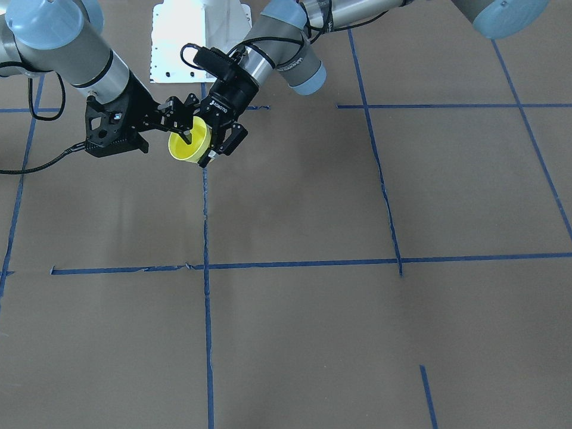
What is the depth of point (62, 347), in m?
0.759
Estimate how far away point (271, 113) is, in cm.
100.3
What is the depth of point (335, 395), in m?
0.749
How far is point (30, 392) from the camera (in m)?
0.729
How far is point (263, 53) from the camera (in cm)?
72.0
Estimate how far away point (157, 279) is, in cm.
81.9
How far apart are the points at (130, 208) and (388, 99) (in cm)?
68.5
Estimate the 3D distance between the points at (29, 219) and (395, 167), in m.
0.817
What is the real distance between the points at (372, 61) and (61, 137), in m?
0.804
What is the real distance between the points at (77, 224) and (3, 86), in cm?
43.0
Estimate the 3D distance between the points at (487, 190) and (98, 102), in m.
0.853
